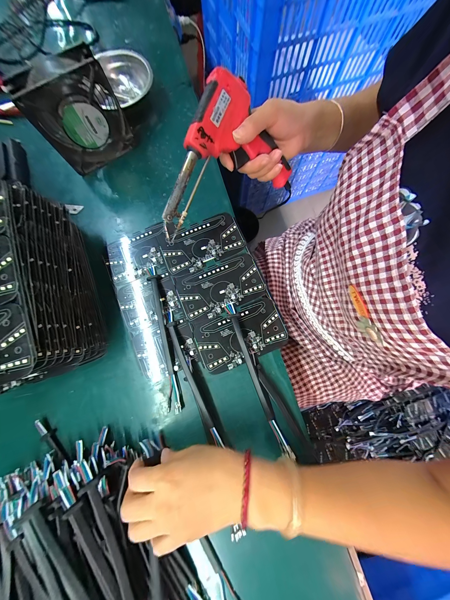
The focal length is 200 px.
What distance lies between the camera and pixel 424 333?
16.7 centimetres

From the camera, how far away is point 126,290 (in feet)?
1.043

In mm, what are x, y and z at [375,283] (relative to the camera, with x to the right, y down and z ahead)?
(151, -16, 199)

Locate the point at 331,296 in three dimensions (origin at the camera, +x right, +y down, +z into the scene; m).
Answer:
(0.159, -0.006, 0.296)

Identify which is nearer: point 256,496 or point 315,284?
point 256,496

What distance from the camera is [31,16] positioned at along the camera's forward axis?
341 millimetres

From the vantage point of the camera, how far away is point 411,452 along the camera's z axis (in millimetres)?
660

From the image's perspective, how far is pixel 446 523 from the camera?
179 millimetres

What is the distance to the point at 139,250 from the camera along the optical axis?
32.9 centimetres

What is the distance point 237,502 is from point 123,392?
0.195 metres

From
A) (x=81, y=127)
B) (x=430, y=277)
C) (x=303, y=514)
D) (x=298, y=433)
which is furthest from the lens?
(x=81, y=127)

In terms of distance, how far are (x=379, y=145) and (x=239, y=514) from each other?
1.217ft

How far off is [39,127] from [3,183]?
104mm

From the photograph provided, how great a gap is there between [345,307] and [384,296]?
7.0 cm

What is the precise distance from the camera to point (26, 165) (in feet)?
1.181

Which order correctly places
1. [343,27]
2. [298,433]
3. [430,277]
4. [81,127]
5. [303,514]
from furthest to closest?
[343,27]
[81,127]
[298,433]
[303,514]
[430,277]

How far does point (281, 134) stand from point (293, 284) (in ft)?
0.804

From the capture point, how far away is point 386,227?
0.603ft

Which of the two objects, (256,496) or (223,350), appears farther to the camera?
(223,350)

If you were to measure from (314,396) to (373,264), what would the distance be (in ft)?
0.881

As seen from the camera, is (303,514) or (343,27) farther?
(343,27)

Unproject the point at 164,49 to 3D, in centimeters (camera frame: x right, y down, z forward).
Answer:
(-13.2, -54.8, 43.4)

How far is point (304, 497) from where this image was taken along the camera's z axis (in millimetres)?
193
